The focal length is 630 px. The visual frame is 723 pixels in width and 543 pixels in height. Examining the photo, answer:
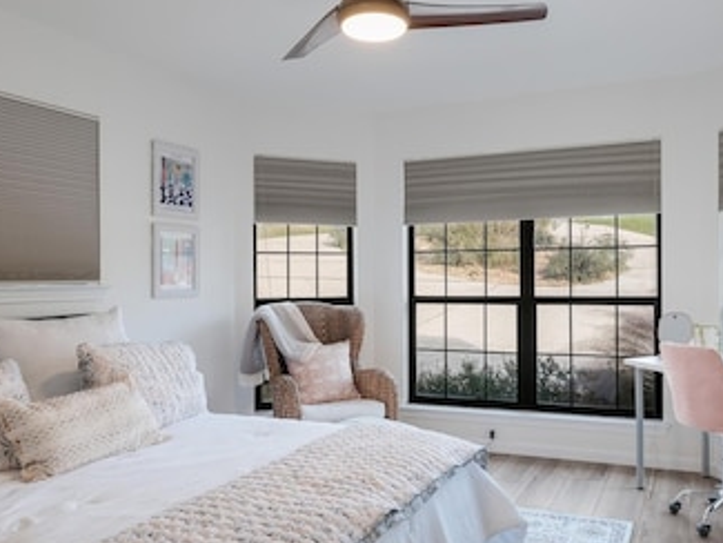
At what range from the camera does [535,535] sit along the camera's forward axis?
2940mm

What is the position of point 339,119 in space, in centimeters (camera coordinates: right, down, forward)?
(-14, -113, 475)

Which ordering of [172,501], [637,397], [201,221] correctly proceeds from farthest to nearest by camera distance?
[201,221]
[637,397]
[172,501]

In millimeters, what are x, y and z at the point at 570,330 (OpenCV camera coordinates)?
(1491, 418, 4261)

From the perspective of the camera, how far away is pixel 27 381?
2.77 metres

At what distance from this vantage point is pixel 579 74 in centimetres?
378

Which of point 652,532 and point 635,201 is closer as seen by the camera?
point 652,532

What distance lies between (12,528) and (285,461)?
77 cm

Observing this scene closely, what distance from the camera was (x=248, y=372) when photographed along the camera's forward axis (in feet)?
13.6

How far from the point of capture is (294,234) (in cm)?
481

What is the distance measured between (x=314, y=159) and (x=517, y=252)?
1.64 metres

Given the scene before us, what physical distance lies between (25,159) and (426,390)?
298cm

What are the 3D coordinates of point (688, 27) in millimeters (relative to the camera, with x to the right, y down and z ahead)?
(1662, -1238, 2987)

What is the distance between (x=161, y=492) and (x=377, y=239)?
9.95ft

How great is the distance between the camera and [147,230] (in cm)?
387

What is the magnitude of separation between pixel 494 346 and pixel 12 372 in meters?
3.05

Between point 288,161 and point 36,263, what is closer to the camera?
point 36,263

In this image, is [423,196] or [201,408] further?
[423,196]

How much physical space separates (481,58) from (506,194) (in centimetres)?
108

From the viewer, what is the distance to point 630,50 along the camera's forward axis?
10.9ft

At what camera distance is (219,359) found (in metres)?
4.37

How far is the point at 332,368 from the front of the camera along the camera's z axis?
4.01 meters

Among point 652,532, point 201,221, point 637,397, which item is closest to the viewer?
point 652,532
